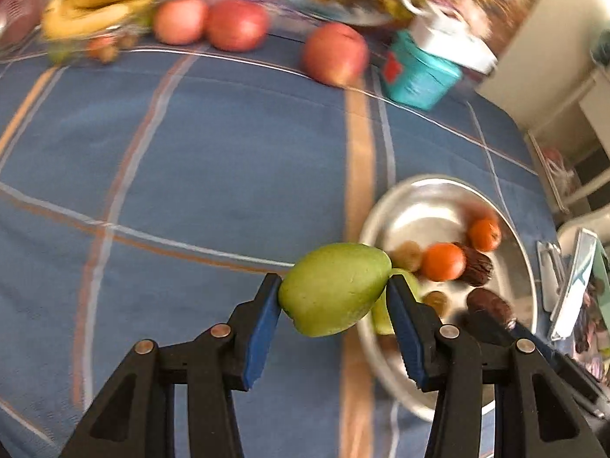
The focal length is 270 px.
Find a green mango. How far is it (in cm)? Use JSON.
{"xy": [333, 287], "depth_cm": 9.8}
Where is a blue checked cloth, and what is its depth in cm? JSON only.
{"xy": [196, 163], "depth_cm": 20.0}
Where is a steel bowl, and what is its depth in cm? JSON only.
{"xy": [418, 202], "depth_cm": 24.5}
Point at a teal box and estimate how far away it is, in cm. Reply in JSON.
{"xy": [418, 80], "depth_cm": 29.3}
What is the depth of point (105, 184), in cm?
16.2
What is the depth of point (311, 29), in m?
0.31
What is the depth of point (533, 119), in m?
0.49
